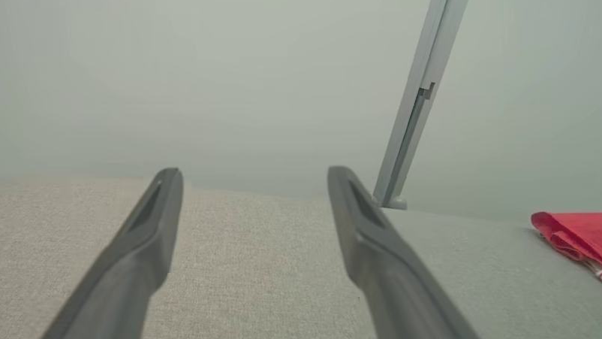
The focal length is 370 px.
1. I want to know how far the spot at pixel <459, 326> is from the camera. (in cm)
About 6 cm.
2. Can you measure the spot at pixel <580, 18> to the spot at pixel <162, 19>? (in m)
About 0.77 m.
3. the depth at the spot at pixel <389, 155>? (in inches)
About 31 in.
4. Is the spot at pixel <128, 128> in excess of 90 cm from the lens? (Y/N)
N.
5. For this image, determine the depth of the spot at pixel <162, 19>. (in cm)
About 60 cm.
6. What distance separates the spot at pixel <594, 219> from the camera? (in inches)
About 20 in.
